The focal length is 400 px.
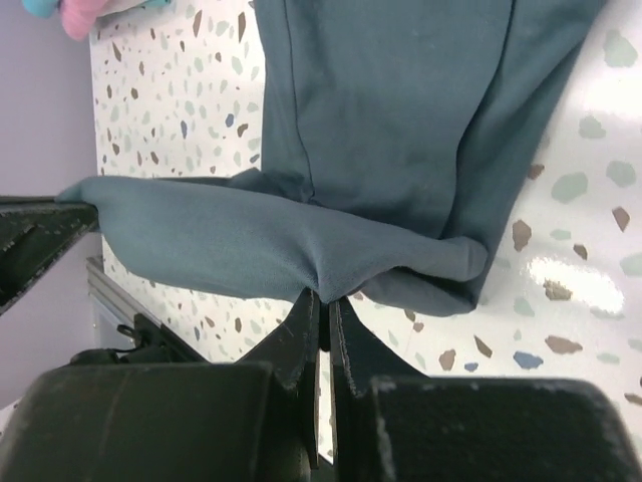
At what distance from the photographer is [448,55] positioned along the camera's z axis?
25.8cm

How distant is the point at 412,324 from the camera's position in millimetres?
326

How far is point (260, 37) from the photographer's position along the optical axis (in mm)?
354

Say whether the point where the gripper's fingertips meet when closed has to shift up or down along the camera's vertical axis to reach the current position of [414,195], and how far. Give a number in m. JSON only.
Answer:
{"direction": "up", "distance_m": 0.056}

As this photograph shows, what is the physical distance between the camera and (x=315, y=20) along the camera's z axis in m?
0.317

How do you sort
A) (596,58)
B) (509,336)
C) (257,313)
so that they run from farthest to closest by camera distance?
(257,313), (509,336), (596,58)

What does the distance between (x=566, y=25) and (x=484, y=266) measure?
14.6 centimetres

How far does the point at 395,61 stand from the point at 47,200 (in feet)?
0.833

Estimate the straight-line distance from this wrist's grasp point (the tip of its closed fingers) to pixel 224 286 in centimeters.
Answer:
7.0

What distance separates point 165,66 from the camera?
47.2cm

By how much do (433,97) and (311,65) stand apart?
0.368ft

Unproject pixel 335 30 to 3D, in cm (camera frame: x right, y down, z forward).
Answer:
(0.5, -17.1, 31.0)

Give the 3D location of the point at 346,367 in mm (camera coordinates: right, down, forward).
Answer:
(3, 22, 73)

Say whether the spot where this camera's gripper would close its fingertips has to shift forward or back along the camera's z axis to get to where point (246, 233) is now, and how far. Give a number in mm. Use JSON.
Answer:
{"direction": "forward", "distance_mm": 29}

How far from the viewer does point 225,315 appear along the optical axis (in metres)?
0.497

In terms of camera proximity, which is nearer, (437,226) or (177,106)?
(437,226)

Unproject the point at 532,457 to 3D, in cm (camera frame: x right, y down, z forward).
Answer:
(1.5, 1.6, 2.9)

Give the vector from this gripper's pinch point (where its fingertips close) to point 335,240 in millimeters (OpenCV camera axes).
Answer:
(4, -21, 5)

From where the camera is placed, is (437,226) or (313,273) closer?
(313,273)

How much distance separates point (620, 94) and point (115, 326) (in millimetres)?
777

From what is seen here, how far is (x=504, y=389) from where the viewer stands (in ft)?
0.107

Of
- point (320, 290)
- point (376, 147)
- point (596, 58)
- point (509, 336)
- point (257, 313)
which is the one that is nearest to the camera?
point (320, 290)

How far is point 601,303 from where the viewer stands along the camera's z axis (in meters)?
0.238

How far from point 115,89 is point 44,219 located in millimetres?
408

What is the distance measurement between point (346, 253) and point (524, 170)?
157 mm

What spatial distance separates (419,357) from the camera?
0.328 metres

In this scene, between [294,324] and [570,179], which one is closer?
[294,324]
